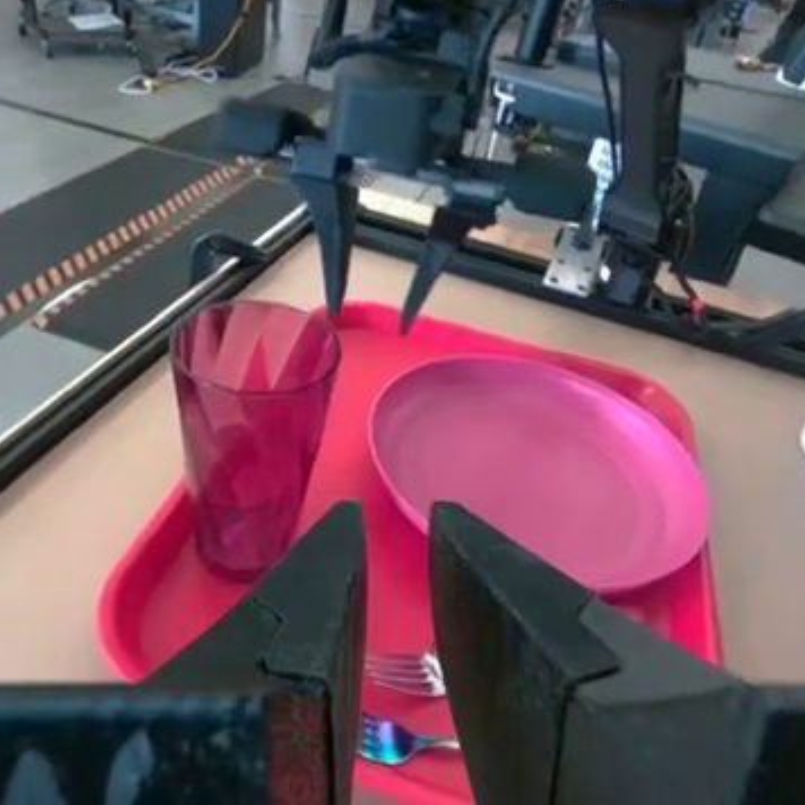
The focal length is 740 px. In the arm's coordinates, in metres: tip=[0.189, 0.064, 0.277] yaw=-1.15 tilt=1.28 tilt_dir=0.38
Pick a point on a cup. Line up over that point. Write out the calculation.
Cup: at (254, 433)
Where the gripper would land: below the image
Gap right in the image ≈ -0.032 m
Gap up in the image ≈ 0.224 m
Image right, in the arm's axes = (cos(yaw), sin(yaw)) = (cos(-1.15), sin(-1.15)) = (0.408, -0.913)
Image up, in the arm's axes = (-sin(yaw), cos(yaw)) = (0.913, 0.408)
Move = gap right × image right + gap up × image up = -0.032 × (0.408, -0.913) + 0.224 × (0.913, 0.408) = (0.191, 0.121) m
Target = tip + move = (0.189, 0.064) + (0.191, 0.121) = (0.380, 0.185) m
Distance to move = √(0.191² + 0.121²) = 0.226 m
Lined up already (within 0.02 m)? 0.226 ≥ 0.02, so no
